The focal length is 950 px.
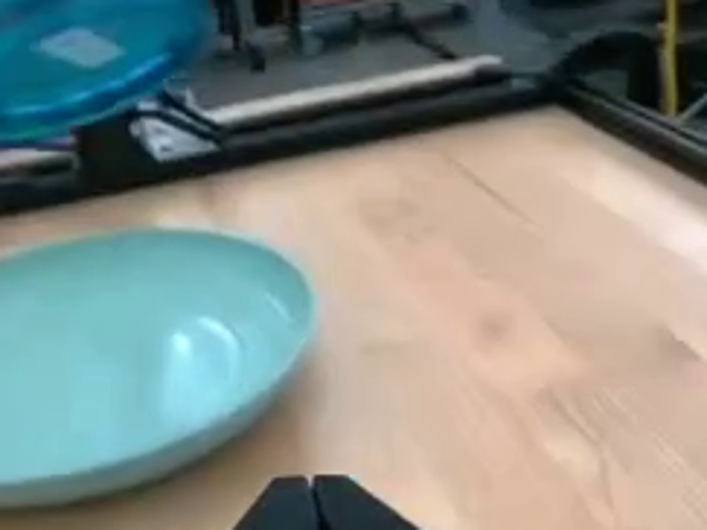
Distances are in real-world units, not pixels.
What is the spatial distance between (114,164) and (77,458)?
1.160 feet

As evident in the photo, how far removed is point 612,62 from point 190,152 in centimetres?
33.3

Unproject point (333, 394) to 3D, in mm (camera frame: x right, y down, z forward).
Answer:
(-11, 61, 442)

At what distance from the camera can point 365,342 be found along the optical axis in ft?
1.580

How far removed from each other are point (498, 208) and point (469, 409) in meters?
0.222

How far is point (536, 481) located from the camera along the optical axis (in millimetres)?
375

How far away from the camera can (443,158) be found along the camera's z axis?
0.708 m

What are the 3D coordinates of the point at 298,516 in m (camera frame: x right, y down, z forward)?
(-0.005, 0.024, 0.089)

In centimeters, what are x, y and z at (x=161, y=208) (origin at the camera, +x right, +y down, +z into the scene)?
(-14.1, -4.1, 67.8)

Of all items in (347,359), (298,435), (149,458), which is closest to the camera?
(149,458)

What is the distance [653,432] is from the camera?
39.7 cm

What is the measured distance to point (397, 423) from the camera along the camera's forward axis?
0.416m

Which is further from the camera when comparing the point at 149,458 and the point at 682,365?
the point at 682,365

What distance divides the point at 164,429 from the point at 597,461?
0.612 feet

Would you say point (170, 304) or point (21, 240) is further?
point (21, 240)

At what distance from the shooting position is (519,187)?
647 mm

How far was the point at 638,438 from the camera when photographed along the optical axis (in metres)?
0.396

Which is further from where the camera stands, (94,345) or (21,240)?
(21,240)

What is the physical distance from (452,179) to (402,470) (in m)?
0.321

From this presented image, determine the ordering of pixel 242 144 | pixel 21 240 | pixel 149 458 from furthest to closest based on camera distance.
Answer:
pixel 242 144
pixel 21 240
pixel 149 458

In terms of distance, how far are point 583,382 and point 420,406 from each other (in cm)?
7.3

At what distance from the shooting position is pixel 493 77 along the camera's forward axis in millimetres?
804

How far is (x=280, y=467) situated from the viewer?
1.289 ft
